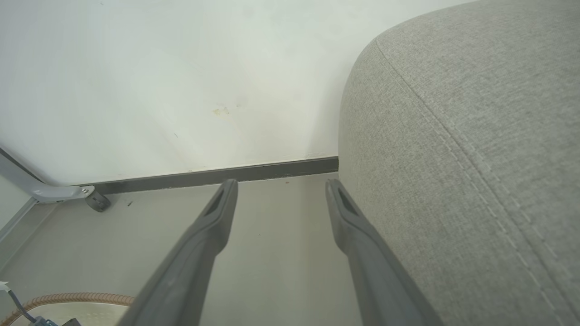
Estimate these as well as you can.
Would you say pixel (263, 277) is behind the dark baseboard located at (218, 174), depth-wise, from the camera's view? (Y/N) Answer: N
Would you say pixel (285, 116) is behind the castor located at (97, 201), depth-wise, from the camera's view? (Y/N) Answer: N
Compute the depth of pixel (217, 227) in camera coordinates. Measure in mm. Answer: ~84 mm
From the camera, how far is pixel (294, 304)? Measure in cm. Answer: ~36.6 cm
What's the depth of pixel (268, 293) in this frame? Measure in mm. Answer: ~388 mm
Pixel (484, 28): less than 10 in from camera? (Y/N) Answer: Y
